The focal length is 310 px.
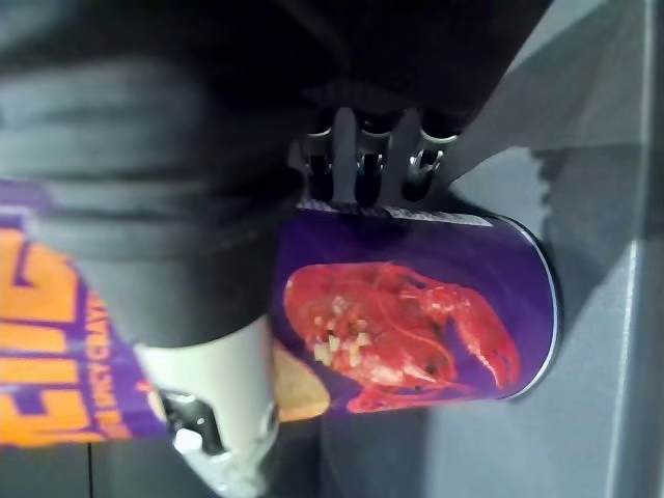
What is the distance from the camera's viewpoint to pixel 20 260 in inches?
3.16

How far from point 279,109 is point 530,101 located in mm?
157

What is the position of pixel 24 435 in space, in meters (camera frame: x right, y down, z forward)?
(-0.088, 0.051, 0.090)

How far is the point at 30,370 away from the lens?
0.08 metres

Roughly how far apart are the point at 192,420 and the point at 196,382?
0.039 feet

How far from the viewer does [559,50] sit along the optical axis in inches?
5.58

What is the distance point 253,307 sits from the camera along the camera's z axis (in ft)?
0.22

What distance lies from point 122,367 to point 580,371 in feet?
0.56

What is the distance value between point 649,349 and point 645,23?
0.12 metres

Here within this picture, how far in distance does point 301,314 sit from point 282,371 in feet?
0.06

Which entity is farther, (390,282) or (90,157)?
(390,282)

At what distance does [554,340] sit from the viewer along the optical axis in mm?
140

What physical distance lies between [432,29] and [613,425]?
15.4 centimetres

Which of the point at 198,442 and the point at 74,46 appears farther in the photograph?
the point at 198,442

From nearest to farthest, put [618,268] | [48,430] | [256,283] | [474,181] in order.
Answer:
[256,283], [48,430], [618,268], [474,181]

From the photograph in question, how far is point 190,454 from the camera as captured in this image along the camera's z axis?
0.08 meters

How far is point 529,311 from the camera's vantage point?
134 millimetres

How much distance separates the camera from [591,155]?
0.424 feet

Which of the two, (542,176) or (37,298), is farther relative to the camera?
(542,176)

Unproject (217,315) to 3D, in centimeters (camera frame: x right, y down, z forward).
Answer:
(-2.1, 1.1, 6.2)

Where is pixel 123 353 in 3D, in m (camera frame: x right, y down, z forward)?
(-0.054, 0.025, 0.085)

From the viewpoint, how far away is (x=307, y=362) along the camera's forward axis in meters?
0.10

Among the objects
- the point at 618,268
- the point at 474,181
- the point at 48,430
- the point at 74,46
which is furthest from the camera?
the point at 474,181
